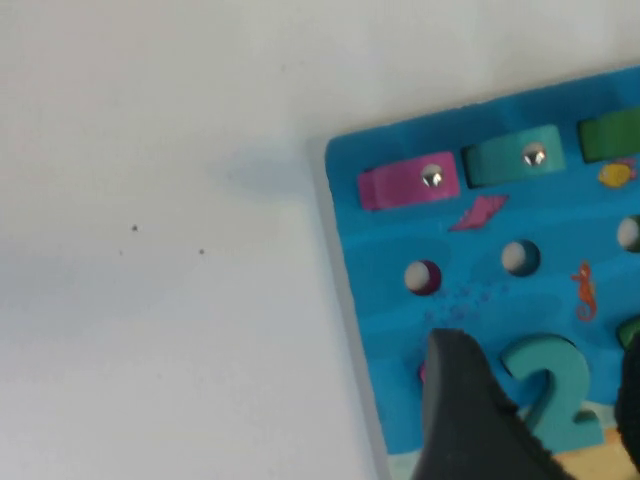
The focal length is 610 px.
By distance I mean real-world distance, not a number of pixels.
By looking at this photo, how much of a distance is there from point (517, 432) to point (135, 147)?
7.24 inches

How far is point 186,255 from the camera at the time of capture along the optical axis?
0.738 ft

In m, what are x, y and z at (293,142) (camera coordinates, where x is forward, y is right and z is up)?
(0.219, -0.010, 0.037)

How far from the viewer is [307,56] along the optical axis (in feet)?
0.709

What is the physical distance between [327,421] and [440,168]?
3.98 inches

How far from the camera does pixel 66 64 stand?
22.4 centimetres

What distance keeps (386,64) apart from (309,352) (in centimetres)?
10.7

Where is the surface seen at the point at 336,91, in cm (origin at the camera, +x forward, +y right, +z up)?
(21.6, 0.5, 5.5)

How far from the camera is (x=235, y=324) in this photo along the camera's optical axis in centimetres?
22.5

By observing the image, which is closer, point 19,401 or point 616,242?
point 616,242

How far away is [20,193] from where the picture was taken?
9.01 inches

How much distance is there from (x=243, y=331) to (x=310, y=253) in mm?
38

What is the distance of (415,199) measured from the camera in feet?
0.639

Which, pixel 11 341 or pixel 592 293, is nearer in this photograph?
pixel 592 293

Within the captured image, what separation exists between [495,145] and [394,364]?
8.2cm

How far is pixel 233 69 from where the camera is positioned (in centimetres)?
21.9

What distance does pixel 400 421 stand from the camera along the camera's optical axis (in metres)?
0.216

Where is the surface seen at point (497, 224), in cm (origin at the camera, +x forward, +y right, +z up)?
(20.8, 6.0, 0.7)

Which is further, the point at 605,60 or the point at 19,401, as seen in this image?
the point at 19,401

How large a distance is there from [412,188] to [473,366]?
4.16 inches

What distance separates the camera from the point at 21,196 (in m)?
0.229
